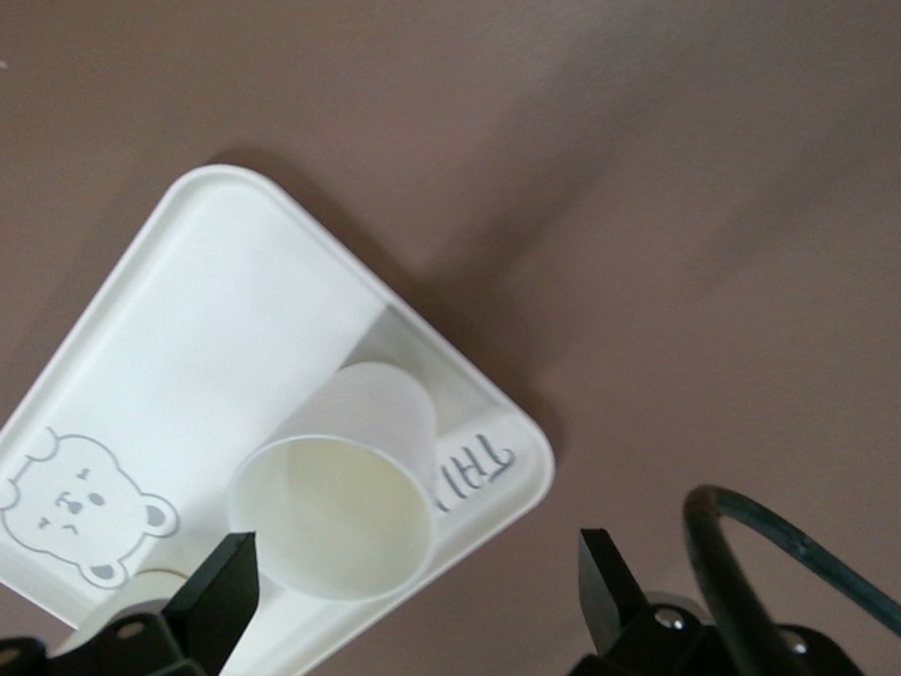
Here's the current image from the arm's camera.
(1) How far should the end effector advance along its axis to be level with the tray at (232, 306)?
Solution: 4 in
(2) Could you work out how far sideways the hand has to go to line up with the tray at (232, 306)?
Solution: left by 4 in
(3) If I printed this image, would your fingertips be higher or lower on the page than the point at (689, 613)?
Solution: higher
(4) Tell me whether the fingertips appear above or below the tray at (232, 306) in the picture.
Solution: below
